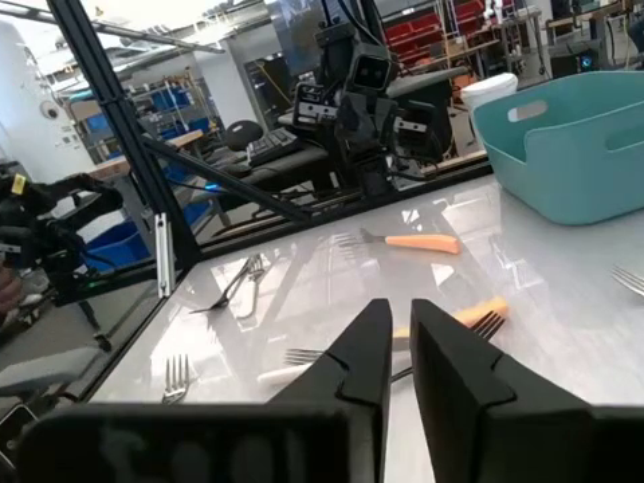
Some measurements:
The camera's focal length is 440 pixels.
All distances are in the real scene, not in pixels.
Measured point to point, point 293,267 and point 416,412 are 0.335 metres apart.
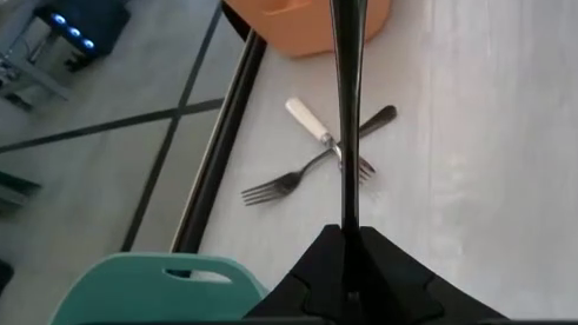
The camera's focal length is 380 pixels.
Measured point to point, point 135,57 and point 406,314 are 3.310 metres apart.
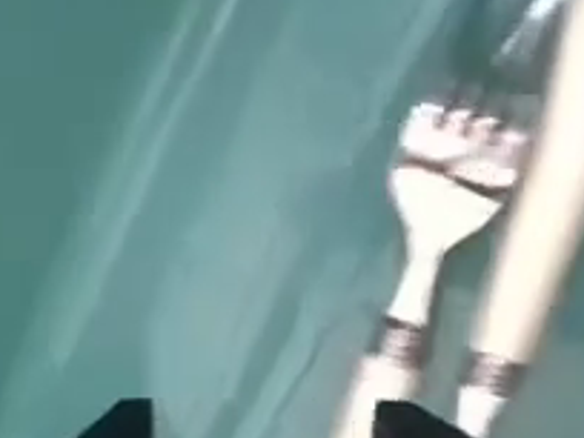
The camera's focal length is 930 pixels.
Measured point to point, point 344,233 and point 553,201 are 0.054 metres apart.
